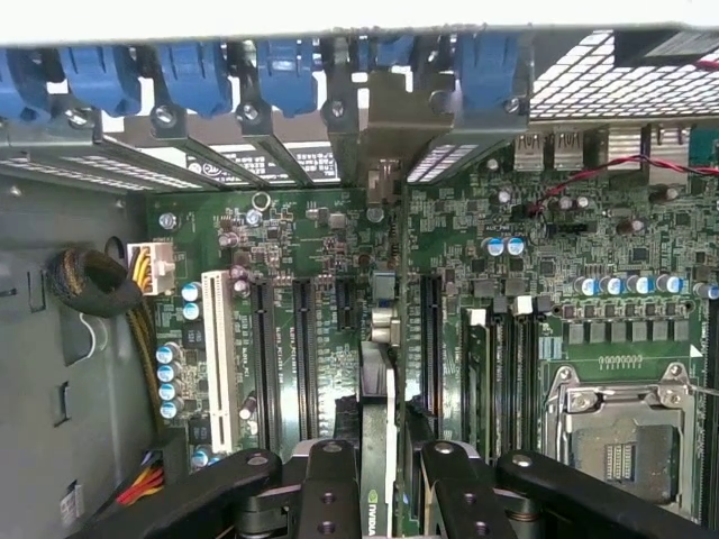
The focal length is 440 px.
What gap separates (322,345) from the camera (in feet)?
0.714

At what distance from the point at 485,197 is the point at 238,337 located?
13.8 centimetres

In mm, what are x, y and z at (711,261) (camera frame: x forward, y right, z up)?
(215, 174, 7)

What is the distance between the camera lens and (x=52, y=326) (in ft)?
0.512

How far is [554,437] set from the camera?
21.9cm

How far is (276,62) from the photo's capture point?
8.9cm

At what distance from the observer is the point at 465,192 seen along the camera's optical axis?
0.212 m

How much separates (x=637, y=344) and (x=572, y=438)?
0.057m

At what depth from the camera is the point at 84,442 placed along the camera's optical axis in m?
0.173

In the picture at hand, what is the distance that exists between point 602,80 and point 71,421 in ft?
0.709

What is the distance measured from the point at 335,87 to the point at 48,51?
0.200ft

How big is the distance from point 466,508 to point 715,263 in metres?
0.214

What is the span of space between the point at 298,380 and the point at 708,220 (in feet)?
0.708

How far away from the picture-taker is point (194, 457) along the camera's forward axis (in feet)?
0.708

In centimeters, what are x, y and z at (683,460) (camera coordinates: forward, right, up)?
(22.2, 16.5, -9.5)

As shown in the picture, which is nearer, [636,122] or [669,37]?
[669,37]

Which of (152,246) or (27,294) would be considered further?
(152,246)

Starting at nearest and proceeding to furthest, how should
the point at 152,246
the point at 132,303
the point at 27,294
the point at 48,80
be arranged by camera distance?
the point at 48,80, the point at 27,294, the point at 132,303, the point at 152,246

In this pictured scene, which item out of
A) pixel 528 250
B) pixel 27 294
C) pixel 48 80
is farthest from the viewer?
pixel 528 250

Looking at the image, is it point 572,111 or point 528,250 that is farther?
point 528,250

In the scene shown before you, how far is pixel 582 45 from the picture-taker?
0.106 m

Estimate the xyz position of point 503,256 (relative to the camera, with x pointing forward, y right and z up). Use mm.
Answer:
(215, 70, 9)

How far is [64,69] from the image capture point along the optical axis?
0.293 feet
